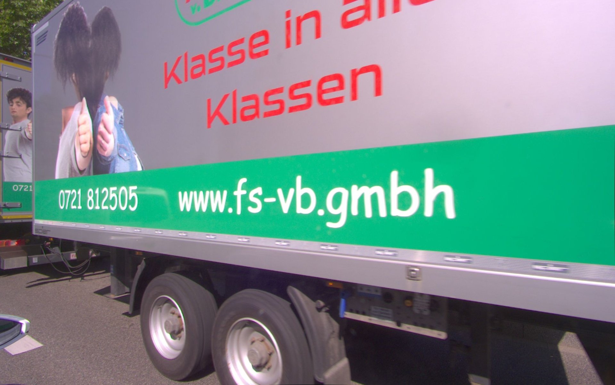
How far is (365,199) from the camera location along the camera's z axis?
60.1 inches

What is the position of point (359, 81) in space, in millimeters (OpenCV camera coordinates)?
(248, -539, 1506)

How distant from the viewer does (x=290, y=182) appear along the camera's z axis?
1.72 metres

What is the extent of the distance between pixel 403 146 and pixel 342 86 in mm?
420

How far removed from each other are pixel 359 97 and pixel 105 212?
6022mm

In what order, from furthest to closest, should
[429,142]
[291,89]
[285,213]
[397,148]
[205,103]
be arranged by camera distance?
1. [205,103]
2. [285,213]
3. [291,89]
4. [429,142]
5. [397,148]

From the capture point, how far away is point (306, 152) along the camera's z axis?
164 cm

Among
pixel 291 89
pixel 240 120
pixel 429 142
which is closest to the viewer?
pixel 429 142

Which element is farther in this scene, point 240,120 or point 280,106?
point 240,120

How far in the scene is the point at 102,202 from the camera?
593cm

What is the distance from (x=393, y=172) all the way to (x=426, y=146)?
28cm

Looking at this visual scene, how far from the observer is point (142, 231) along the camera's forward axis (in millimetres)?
2633

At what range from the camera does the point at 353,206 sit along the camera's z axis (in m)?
1.67

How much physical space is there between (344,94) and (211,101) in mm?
1147

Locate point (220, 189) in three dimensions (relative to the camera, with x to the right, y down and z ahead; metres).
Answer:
(-0.61, -0.06, 2.18)

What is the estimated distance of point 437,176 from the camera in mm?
1248

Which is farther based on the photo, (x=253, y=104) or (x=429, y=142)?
(x=253, y=104)

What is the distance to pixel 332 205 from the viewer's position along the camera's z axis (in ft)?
5.55

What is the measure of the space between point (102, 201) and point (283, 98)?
565 cm

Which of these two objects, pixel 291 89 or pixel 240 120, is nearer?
pixel 291 89

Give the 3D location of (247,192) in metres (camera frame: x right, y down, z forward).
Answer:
(-0.39, -0.04, 2.04)

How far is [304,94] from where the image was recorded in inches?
62.7

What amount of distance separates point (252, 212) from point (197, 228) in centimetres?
56
